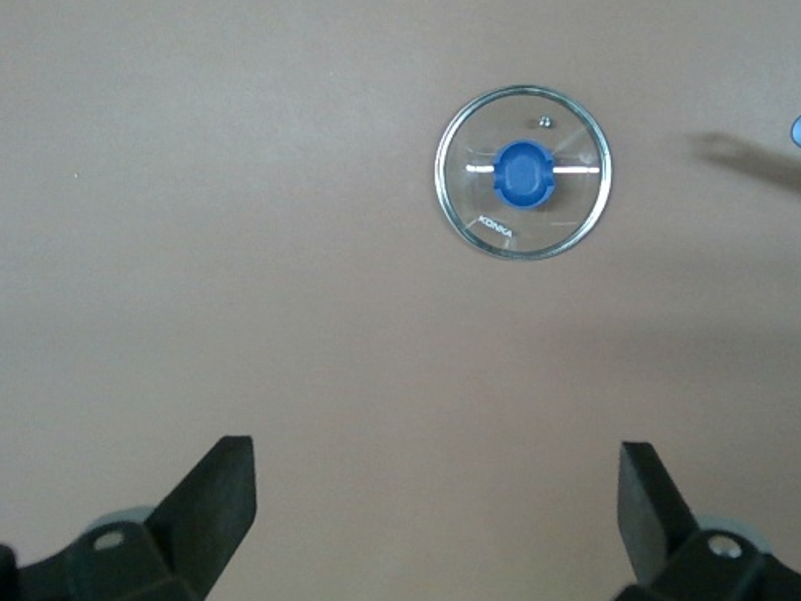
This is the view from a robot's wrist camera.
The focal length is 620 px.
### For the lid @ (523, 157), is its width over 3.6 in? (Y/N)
Y

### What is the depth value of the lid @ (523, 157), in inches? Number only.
22.1

